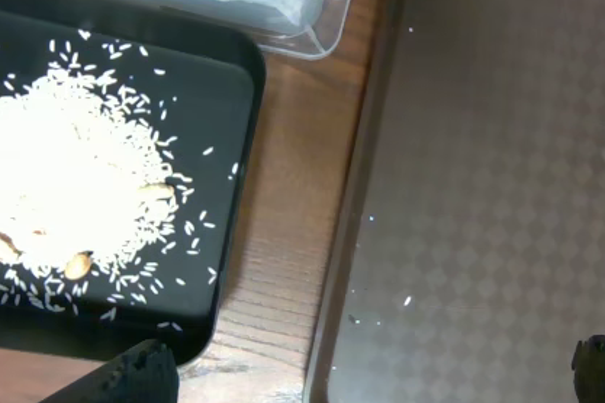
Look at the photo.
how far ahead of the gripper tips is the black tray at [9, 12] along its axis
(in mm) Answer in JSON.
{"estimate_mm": 219}
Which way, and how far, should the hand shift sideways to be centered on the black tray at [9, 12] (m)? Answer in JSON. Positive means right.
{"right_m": -0.211}
